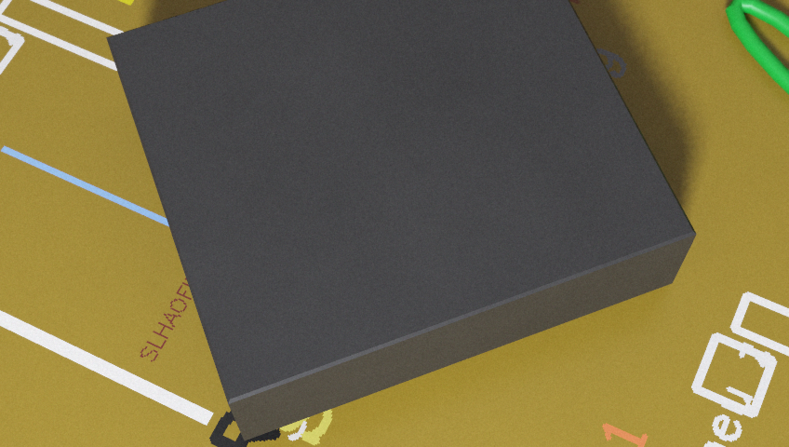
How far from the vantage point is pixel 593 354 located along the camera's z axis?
0.34 meters

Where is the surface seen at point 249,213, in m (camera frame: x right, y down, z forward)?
(-0.038, -0.003, 0.320)

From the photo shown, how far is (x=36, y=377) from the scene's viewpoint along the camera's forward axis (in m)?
0.34

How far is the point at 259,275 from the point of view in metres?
0.31

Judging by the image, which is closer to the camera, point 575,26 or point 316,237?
point 316,237

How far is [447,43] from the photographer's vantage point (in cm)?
34.2

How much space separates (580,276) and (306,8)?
11.1 centimetres

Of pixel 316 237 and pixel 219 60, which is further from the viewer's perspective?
pixel 219 60

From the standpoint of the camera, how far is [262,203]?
1.053 feet

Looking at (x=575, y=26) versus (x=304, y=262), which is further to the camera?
(x=575, y=26)

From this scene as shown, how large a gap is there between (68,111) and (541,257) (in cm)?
15.7

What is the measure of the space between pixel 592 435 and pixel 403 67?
0.11 meters

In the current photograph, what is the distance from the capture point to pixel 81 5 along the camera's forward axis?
15.41 inches

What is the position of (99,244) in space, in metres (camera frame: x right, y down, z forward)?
(-0.086, 0.006, 0.354)

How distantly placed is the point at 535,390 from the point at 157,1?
0.17 metres

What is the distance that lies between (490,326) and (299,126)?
0.07 m

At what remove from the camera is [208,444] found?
0.33 m

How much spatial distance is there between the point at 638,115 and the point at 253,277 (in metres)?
0.13

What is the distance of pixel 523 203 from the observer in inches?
12.61

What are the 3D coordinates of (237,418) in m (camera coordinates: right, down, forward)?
(-0.040, 0.050, 0.310)

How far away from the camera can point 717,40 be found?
38.3 centimetres
